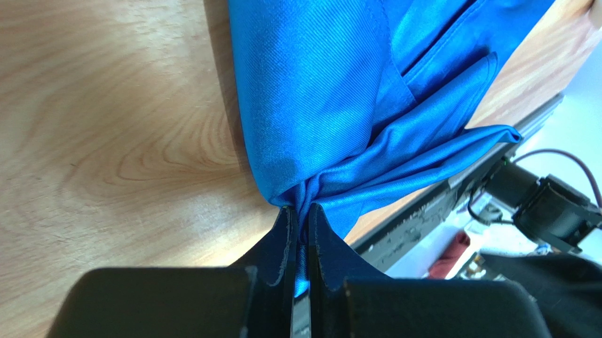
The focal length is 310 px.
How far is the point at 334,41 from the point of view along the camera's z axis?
108 mm

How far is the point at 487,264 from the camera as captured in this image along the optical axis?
19.3 centimetres

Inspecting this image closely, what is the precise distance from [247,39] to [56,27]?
0.04 metres

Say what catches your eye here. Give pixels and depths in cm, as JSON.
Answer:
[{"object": "napkin", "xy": [311, 91], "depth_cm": 11.5}, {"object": "table", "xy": [106, 141], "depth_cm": 8.3}]

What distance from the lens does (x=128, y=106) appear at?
8.1cm

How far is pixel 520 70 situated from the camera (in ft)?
1.01

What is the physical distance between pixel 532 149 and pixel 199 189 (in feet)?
2.76

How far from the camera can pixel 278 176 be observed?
5.02 inches

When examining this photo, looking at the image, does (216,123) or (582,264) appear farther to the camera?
(582,264)

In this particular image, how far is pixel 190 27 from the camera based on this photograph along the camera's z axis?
79 millimetres

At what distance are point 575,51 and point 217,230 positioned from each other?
0.56m

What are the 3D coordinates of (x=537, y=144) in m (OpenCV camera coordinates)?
(0.550, -0.064, 0.715)

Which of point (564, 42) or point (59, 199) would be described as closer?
point (59, 199)

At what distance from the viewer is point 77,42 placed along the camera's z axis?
66 mm

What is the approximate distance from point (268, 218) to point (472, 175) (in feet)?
1.26

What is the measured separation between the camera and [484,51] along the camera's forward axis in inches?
8.13

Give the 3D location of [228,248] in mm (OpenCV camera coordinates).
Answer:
(-38, 38, 152)

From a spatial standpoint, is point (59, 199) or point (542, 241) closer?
point (59, 199)
